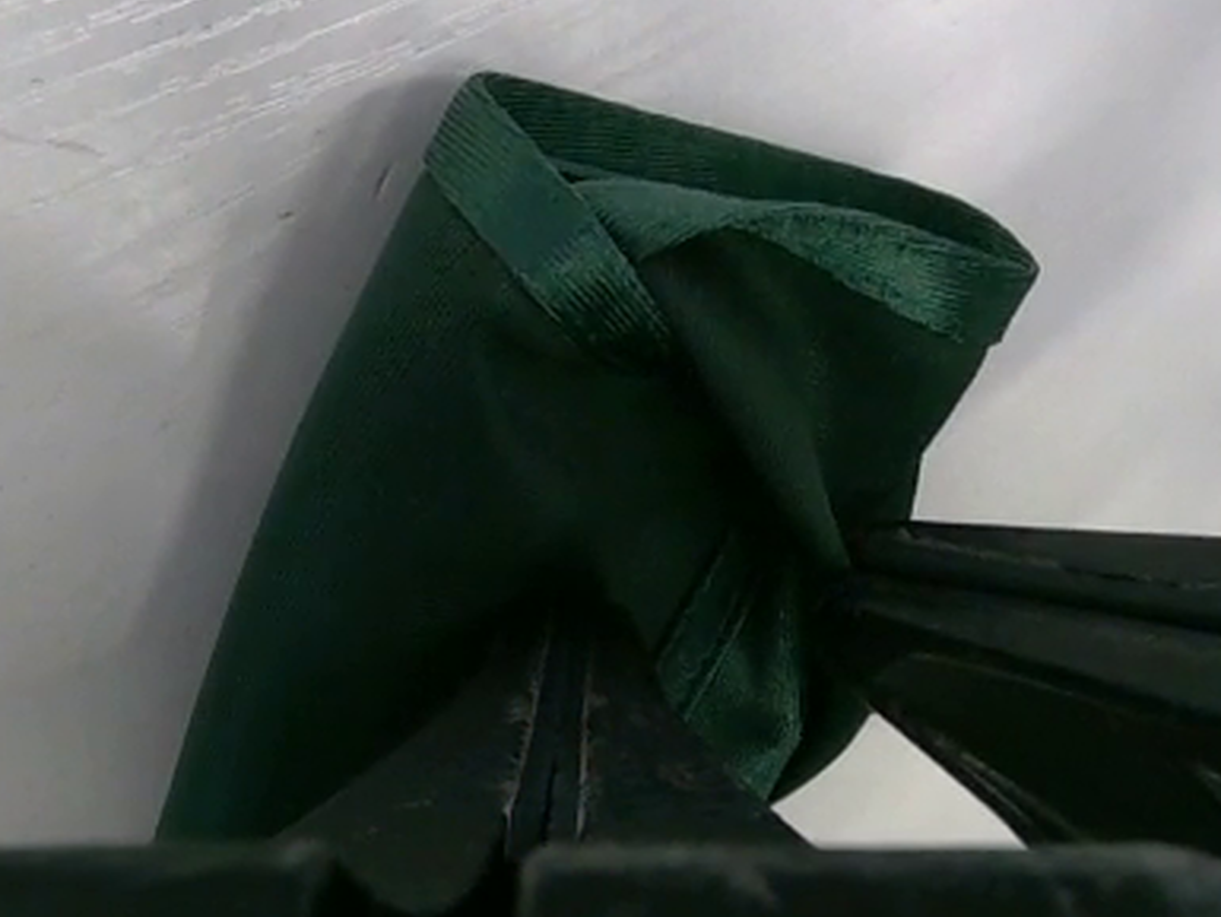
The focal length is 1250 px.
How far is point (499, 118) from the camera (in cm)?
11.4
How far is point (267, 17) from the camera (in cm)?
10.9
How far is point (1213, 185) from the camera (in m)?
0.212
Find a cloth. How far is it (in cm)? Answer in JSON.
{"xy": [654, 356], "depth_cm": 11.7}
